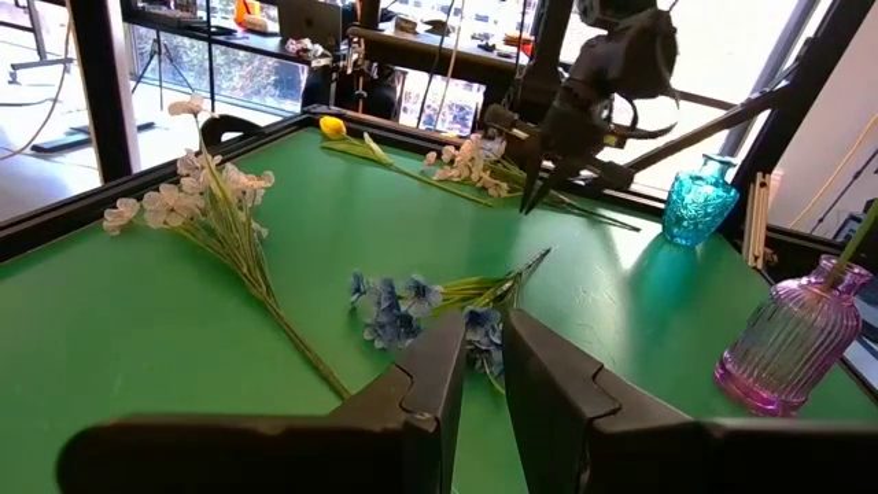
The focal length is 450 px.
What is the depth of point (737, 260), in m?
0.675
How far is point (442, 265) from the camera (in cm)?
48.2
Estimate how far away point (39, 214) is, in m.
0.380
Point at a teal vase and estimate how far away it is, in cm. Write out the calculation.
Pixel: (700, 199)
Endpoints: (679, 243), (722, 157)
Apparent size = √((722 − 679)² + (243 − 157)²) = 96 px
Physical size ≈ 13.7 cm
Distance from the camera = focal length × physical size ÷ apparent size = 450 × 13.7 ÷ 96 = 64.2 cm
